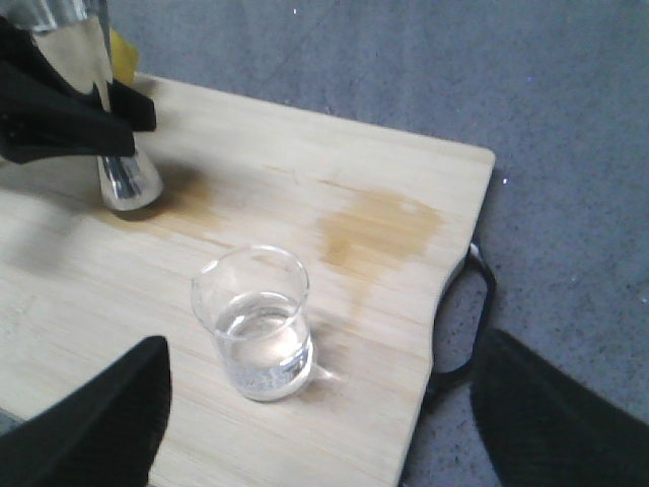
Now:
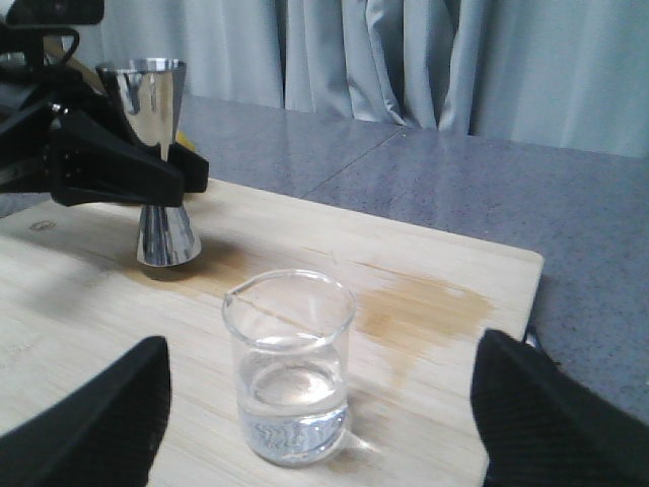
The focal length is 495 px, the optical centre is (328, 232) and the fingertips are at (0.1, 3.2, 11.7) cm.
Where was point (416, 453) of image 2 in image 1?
[370, 378]
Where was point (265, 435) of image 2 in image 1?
[245, 381]
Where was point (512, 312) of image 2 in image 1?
[460, 226]
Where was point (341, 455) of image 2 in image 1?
[310, 386]
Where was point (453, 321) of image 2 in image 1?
[406, 240]
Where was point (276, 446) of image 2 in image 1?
[255, 388]
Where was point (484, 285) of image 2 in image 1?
[436, 196]
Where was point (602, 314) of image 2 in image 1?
[545, 208]
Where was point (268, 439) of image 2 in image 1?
[248, 383]
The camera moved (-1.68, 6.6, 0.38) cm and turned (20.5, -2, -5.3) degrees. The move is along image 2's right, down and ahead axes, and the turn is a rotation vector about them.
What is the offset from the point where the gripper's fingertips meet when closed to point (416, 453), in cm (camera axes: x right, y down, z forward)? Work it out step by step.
Same point in image 1: (370, 378)
Lens distortion: small
Without the rotation = (370, 378) rotated by (-20.5, 2, 5.3) degrees = (372, 610)
Disparity in y = 610 - 453 = 157 px
Pixels from centre = 610 - 232 = 378 px
Depth = (focal length × move down - pixels from centre × move ahead) / disparity = (495 × 6.6 - 378 × 0.38) / 157 = (3267 - 143.64) / 157 = 3123.36 / 157 = 19.9 cm
Right of the camera = (x - centre x) × depth / focal length = (416 - 328) × 19.9 / 495 = 3.5 cm
Down from the camera = (y - centre y) × depth / focal length = (453 - 232) × 19.9 / 495 = 8.9 cm
Offset = (right, down, depth) - fingertips = (3.5, 8.9, 19.9) - (0.1, 3.2, 11.7) = (3.4, 5.7, 8.2) cm
Would closing now pinch that exact spot? no
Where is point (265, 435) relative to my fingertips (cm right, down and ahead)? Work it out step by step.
Same point in image 1: (245, 381)
Lens distortion: small
Without the rotation = (245, 381) rotated by (-20.5, 2, 5.3) degrees = (223, 596)
Disparity in y = 596 - 435 = 161 px
Pixels from centre = 596 - 232 = 364 px
Depth = (focal length × move down - pixels from centre × move ahead) / disparity = (495 × 6.6 - 364 × 0.38) / 161 = (3267 - 138.32) / 161 = 3128.68 / 161 = 19.4 cm
Right of the camera = (x - centre x) × depth / focal length = (265 - 328) × 19.4 / 495 = -2.5 cm
Down from the camera = (y - centre y) × depth / focal length = (435 - 232) × 19.4 / 495 = 8.0 cm
Offset = (right, down, depth) - fingertips = (-2.5, 8.0, 19.4) - (0.1, 3.2, 11.7) = (-2.6, 4.8, 7.7) cm
Would closing now pinch that exact spot? no
